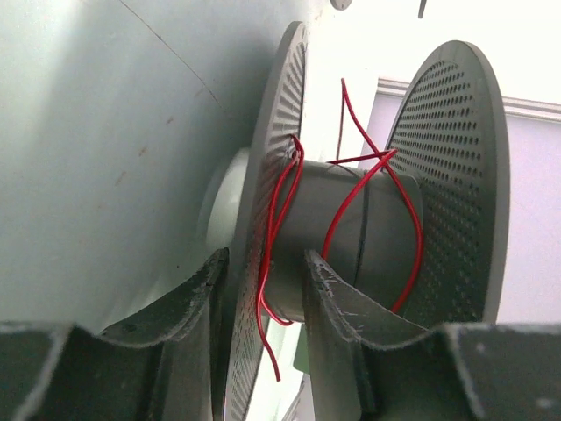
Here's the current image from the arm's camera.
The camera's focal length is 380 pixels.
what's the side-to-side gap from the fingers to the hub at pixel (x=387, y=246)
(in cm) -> 5.4 cm to the right
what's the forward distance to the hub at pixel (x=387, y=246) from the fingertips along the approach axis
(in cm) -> 1.5 cm
